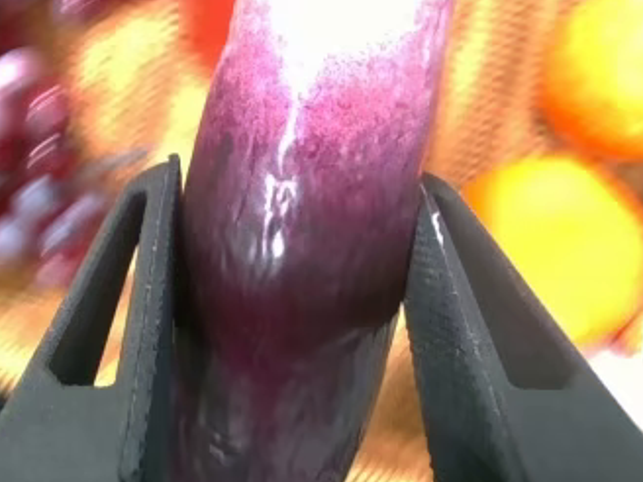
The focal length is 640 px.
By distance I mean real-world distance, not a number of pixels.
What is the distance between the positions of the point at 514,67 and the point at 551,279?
4.43 inches

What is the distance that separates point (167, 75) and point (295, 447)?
0.659 ft

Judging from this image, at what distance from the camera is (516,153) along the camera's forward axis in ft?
0.96

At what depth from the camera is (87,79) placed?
26.6 cm

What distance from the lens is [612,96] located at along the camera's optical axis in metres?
0.25

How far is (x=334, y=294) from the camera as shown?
102 millimetres

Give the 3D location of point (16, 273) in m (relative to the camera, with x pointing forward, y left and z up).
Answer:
(0.256, 0.129, -0.014)

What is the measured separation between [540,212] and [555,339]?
153 millimetres

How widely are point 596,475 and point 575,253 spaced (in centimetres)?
17.1

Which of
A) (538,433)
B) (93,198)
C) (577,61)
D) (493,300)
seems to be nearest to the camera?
(538,433)

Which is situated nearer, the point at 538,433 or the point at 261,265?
the point at 538,433

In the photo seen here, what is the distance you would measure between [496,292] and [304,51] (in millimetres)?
45

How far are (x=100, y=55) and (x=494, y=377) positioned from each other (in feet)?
0.79

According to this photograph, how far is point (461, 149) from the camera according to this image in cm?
28.8

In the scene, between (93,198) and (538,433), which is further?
(93,198)

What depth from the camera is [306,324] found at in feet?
0.34

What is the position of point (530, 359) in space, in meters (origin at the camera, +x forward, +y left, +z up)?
(0.091, -0.028, -0.016)

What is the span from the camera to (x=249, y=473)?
114 mm

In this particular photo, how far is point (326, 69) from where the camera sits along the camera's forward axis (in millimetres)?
94

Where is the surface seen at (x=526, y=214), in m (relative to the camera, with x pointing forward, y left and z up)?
(0.234, -0.071, 0.010)

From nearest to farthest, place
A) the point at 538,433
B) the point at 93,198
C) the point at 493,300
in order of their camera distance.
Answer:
the point at 538,433
the point at 493,300
the point at 93,198

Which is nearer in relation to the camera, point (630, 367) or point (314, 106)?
point (314, 106)

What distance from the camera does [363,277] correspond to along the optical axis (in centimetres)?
10.4
